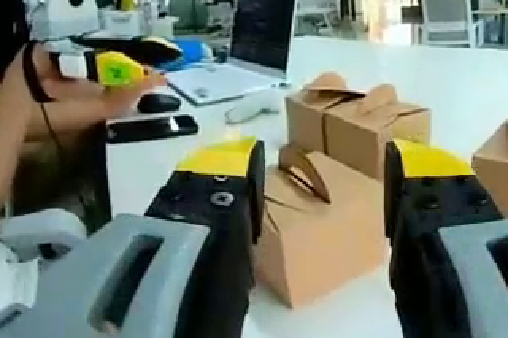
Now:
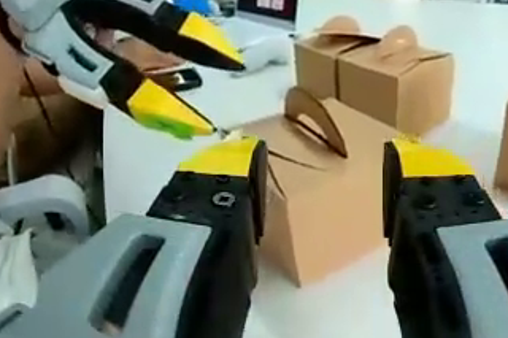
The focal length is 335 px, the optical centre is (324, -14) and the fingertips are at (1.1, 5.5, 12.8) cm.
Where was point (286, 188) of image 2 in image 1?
[279, 223]
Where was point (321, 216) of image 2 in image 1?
[309, 248]
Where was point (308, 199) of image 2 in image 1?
[299, 234]
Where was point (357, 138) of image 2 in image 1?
[339, 187]
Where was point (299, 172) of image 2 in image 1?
[289, 213]
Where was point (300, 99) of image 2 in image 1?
[291, 153]
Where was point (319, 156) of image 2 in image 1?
[307, 201]
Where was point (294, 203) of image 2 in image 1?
[286, 236]
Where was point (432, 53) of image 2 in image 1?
[411, 108]
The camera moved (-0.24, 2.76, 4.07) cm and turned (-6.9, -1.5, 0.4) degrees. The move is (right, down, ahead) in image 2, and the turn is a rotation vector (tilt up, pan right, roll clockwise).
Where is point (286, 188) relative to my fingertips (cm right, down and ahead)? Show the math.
Same point in image 1: (279, 223)
Lens distortion: too large to triangulate
Depth by eye ≈ 14.8 cm
Right of the camera ≈ -1.9 cm
Down from the camera ≈ 10.3 cm
From the fingertips = (right, down, depth) - fingertips = (-1.9, 10.3, 14.8) - (1.1, 5.5, 12.8) = (-3.0, 4.8, 2.0) cm
Between the fingers? no
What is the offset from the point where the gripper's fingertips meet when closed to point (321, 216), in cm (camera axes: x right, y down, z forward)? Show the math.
Same point in image 1: (309, 248)
Lens distortion: too large to triangulate
Depth by eye ≈ 14.9 cm
Right of the camera ≈ -0.2 cm
Down from the camera ≈ 12.4 cm
From the fingertips = (right, down, depth) - fingertips = (-0.2, 12.4, 14.9) - (1.1, 5.5, 12.8) = (-1.3, 6.9, 2.1) cm
Between the fingers? no
